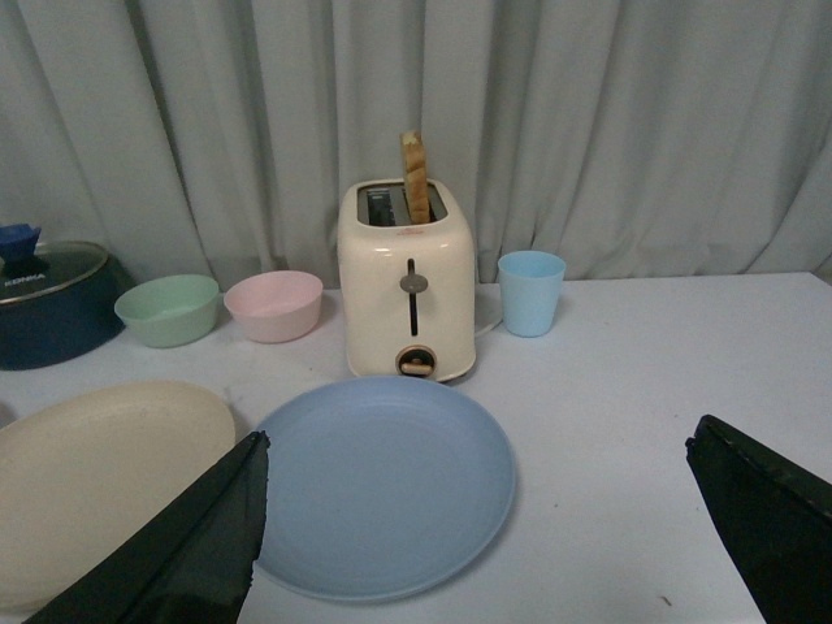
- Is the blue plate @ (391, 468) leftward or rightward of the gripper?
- Left.
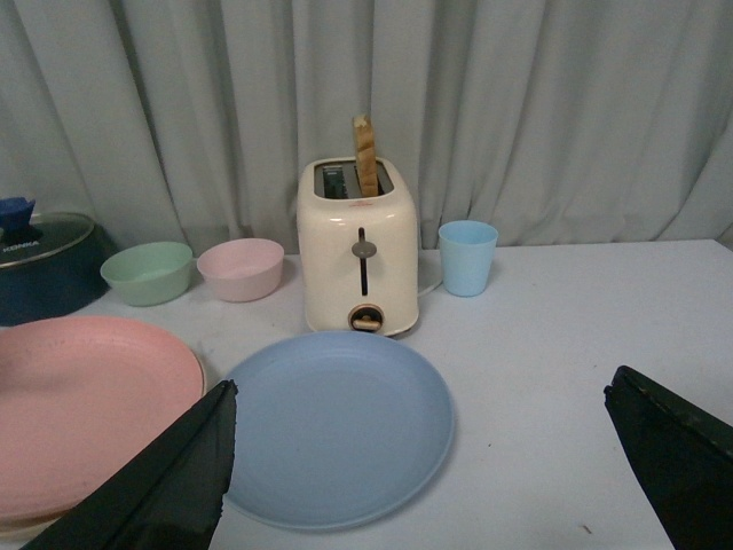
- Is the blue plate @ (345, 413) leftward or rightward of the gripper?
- Left.
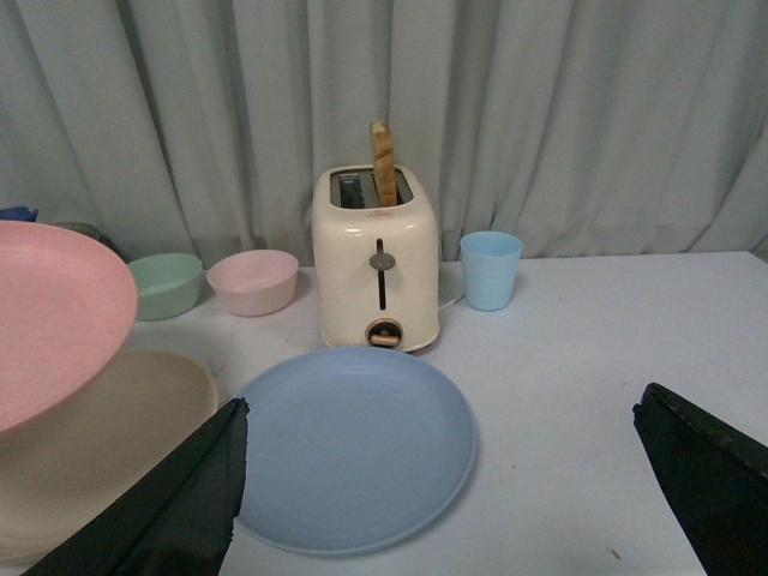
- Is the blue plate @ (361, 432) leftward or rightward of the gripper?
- Left.
